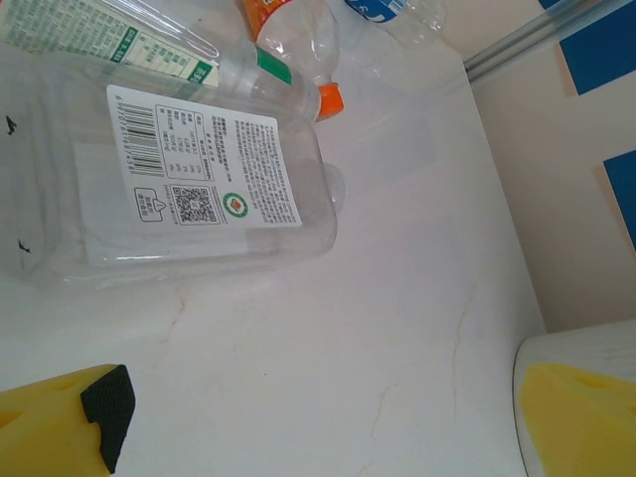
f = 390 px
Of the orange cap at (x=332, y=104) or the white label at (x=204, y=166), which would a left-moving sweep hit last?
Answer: the white label
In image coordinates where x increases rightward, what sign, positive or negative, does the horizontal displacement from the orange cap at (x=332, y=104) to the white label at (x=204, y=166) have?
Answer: negative
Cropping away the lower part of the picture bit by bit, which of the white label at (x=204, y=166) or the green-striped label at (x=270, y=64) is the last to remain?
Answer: the green-striped label
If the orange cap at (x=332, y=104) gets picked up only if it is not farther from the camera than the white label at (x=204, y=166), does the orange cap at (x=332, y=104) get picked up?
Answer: no
